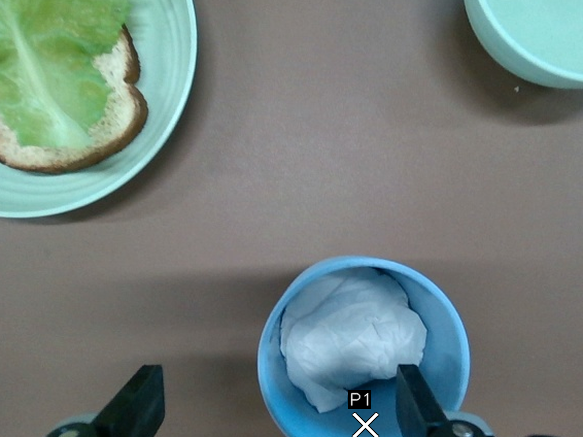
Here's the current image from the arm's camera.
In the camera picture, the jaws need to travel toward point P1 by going down.
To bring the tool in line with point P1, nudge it right.
